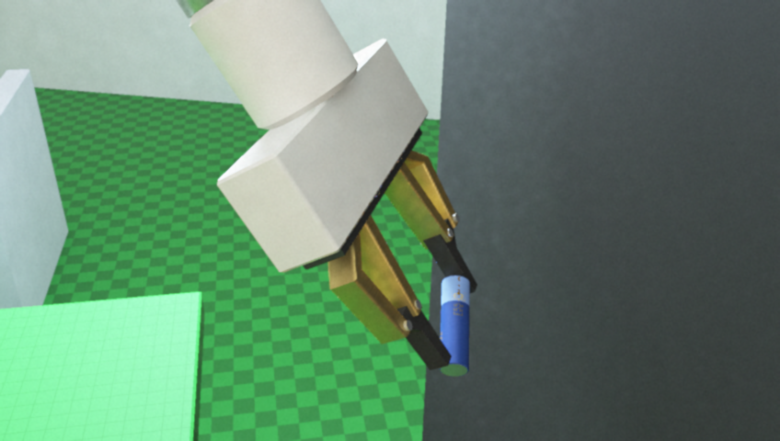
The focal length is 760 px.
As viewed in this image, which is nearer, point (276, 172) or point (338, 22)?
point (276, 172)

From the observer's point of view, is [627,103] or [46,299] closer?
[627,103]

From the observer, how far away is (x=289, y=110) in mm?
313

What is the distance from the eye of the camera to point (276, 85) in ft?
1.015

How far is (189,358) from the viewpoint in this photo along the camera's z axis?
614 mm

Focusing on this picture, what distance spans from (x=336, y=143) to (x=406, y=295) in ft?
0.245

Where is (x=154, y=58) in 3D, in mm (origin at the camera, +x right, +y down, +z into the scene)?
(-954, -656, 3074)

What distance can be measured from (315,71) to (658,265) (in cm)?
15.8

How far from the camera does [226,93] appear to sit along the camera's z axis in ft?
10.180

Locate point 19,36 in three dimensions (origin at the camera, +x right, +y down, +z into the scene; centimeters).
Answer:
(-151.8, -75.6, 311.9)

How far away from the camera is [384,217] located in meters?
2.365

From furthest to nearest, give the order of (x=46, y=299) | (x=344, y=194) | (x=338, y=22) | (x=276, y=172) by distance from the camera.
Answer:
(x=338, y=22) → (x=46, y=299) → (x=344, y=194) → (x=276, y=172)

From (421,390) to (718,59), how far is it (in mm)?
1530

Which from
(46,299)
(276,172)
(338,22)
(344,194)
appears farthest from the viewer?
(338,22)

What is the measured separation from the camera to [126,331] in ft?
2.105

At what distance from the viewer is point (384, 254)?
33.1 centimetres

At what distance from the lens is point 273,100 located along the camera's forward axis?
31.3cm

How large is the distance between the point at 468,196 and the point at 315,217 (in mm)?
308

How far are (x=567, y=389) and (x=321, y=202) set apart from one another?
0.641ft

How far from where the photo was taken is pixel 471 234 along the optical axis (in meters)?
0.581

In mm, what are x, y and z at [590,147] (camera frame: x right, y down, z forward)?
(94, -34, 357)

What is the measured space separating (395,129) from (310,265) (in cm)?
8.6

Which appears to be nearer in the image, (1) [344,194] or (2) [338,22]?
(1) [344,194]
